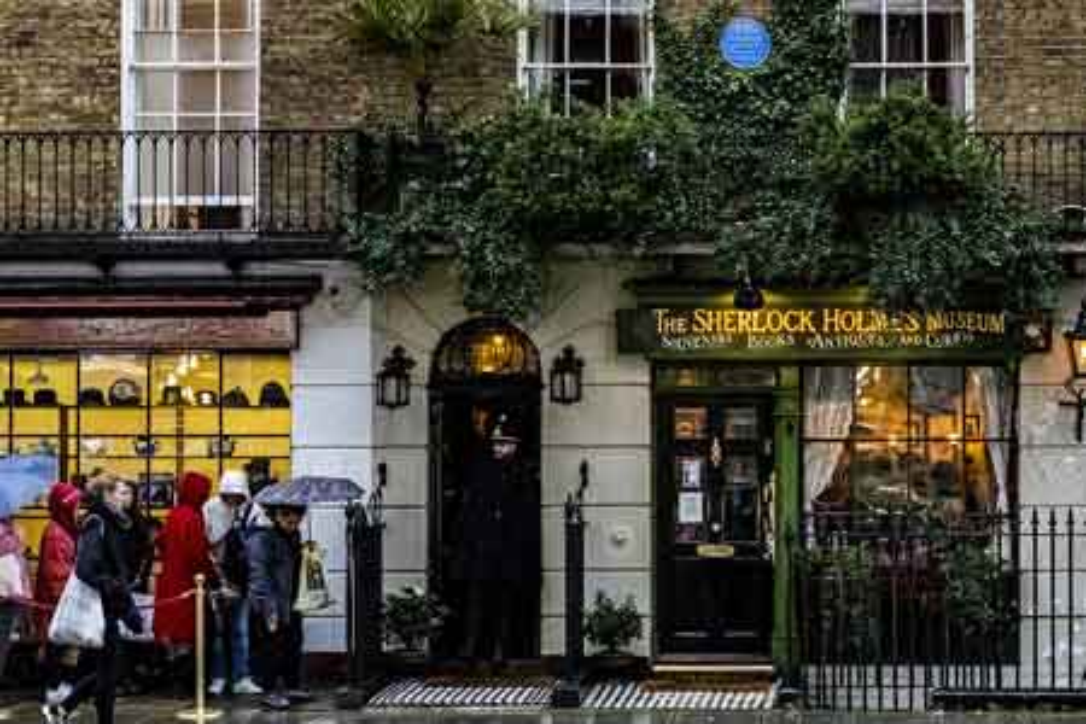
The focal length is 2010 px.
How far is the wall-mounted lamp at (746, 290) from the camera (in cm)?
1618.8
